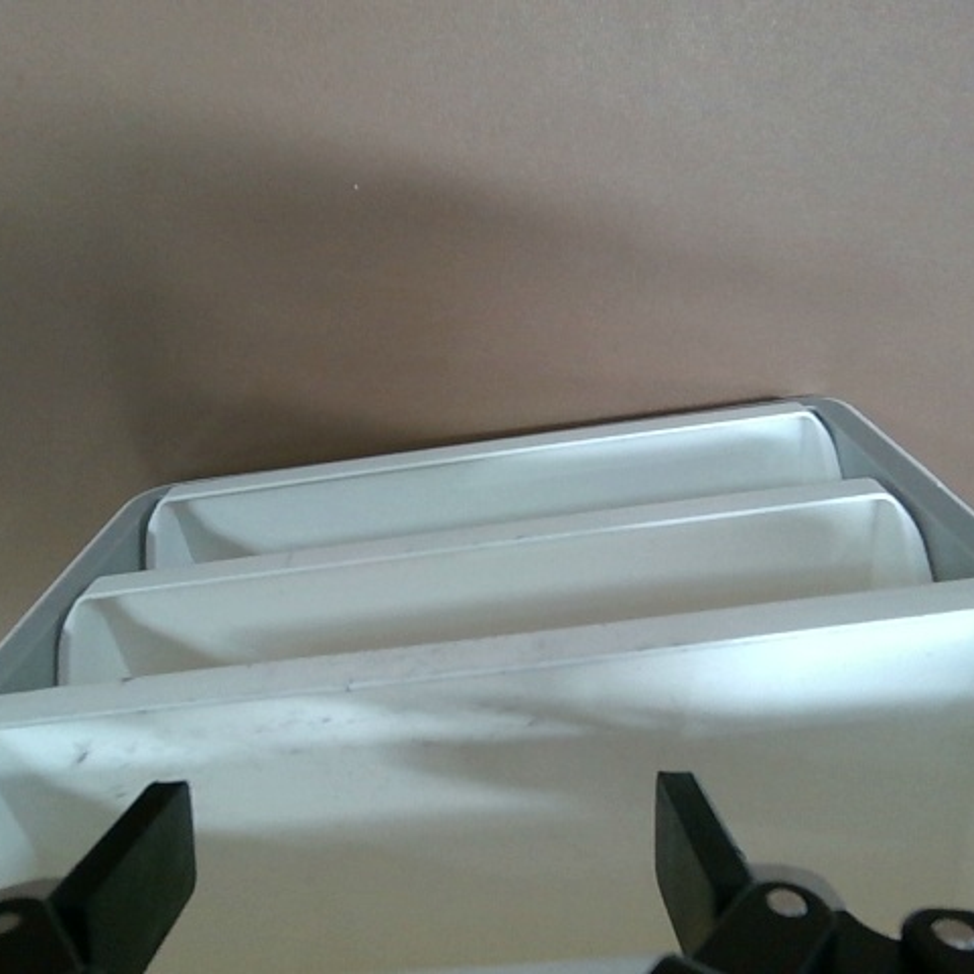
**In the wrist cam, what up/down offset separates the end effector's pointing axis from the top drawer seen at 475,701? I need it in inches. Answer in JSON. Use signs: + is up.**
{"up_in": 0.6}

